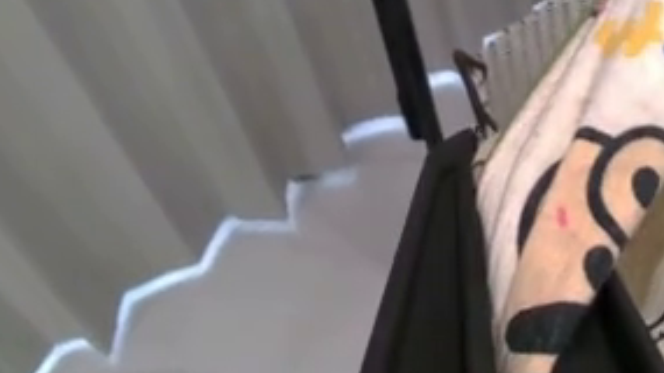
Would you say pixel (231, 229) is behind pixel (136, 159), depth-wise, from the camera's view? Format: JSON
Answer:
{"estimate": true}
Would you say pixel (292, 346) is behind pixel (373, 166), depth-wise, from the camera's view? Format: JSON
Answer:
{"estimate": false}
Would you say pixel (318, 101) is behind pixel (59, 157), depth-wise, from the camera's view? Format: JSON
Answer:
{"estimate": true}
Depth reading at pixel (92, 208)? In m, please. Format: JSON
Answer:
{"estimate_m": 1.42}
